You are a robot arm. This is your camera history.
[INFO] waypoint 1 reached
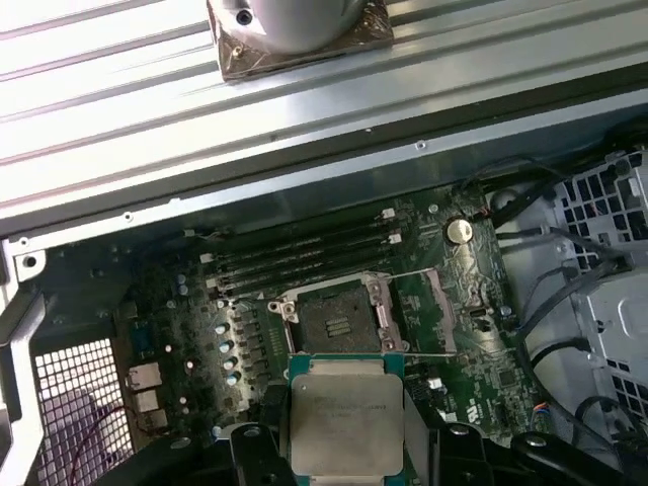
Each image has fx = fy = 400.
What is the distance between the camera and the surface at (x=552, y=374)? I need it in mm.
Maybe 331 mm.

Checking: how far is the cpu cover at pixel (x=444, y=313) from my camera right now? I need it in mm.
Roughly 324 mm from the viewpoint.

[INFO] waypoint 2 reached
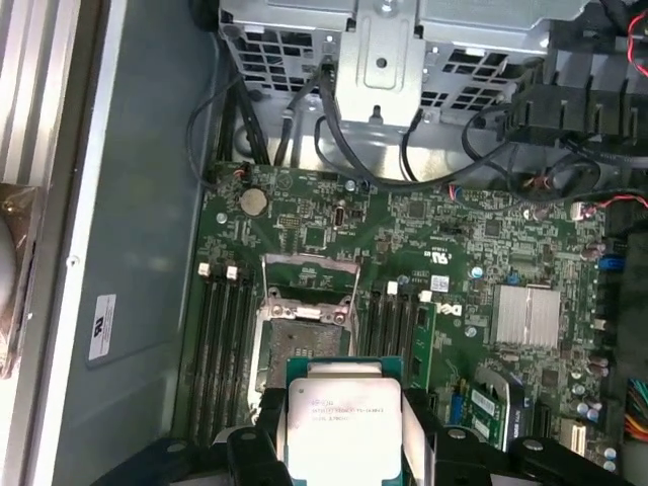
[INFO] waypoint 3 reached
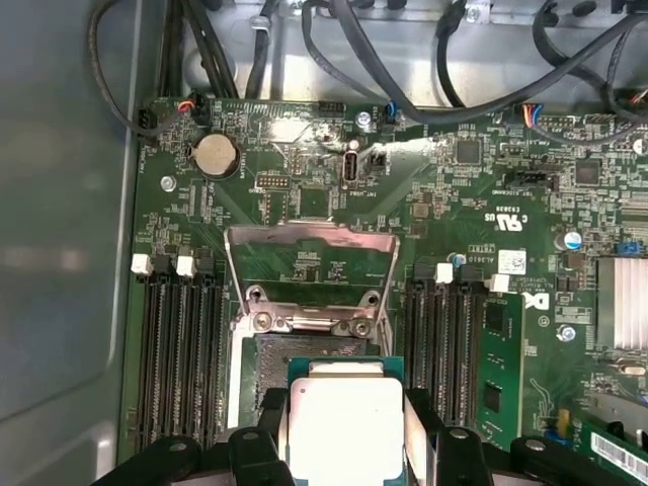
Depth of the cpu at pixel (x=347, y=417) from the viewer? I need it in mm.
Close to 152 mm.

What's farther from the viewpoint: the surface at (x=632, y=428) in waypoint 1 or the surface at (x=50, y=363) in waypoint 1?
The surface at (x=632, y=428) in waypoint 1 is further.

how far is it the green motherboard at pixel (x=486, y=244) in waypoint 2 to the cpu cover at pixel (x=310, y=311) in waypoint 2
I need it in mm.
roughly 141 mm

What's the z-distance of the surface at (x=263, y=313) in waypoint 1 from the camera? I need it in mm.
326 mm, roughly.

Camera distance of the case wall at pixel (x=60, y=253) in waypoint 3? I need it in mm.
Looks like 149 mm.

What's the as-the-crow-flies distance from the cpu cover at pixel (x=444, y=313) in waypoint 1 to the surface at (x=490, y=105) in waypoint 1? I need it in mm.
Looks like 186 mm.

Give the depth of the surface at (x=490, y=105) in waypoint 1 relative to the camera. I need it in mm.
Its depth is about 183 mm.

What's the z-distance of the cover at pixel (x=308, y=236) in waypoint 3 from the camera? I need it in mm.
194 mm from the camera.

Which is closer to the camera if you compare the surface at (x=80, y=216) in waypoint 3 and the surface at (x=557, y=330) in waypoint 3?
The surface at (x=80, y=216) in waypoint 3 is nearer the lens.

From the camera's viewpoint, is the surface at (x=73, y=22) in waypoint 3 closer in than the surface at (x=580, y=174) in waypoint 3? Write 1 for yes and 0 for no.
1

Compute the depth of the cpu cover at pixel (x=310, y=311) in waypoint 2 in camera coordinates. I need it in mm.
Estimated at 291 mm.

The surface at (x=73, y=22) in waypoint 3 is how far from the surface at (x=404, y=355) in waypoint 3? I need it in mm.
Around 193 mm, point to point.

